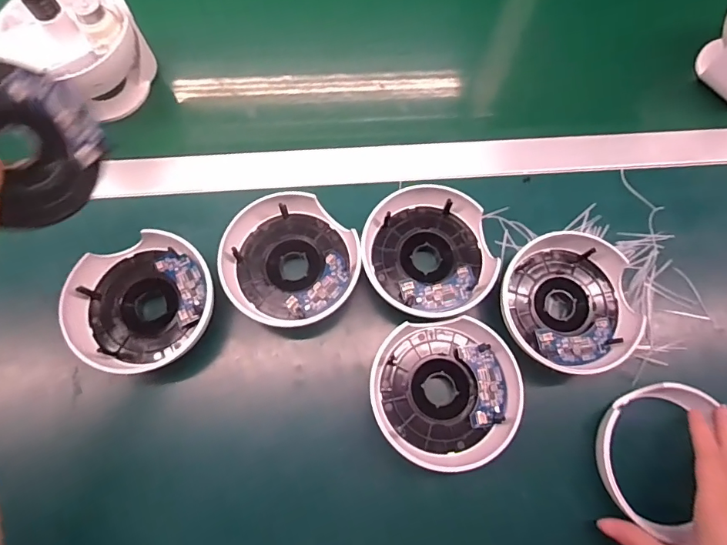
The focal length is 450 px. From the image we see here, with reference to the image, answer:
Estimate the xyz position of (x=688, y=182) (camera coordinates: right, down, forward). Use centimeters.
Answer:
(32.0, -8.8, 44.0)

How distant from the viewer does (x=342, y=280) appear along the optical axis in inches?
15.19

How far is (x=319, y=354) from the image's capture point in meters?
0.390

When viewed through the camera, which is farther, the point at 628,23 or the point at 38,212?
the point at 628,23

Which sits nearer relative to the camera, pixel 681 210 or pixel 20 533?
pixel 20 533

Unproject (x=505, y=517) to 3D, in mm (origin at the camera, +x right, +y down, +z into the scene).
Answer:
(116, 200, 363)

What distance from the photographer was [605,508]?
0.351 meters

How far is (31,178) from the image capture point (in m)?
0.294

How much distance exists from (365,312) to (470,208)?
0.435 ft

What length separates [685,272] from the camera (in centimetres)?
42.7

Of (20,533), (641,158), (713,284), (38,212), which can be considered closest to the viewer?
(38,212)

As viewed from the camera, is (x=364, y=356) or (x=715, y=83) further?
(x=715, y=83)

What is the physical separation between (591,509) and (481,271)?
0.207 meters

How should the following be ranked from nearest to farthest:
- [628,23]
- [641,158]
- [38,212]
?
[38,212] < [641,158] < [628,23]

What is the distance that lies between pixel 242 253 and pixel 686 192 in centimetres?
43.1

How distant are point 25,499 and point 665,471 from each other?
523mm

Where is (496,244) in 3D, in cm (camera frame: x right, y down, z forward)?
(12.7, -2.7, 42.7)

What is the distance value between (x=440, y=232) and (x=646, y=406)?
0.769 ft

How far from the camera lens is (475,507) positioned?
37.0 centimetres

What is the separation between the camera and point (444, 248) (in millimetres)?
410

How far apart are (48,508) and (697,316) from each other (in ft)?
1.933

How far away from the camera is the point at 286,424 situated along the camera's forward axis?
37.9cm

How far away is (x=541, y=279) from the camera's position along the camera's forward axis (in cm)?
39.9
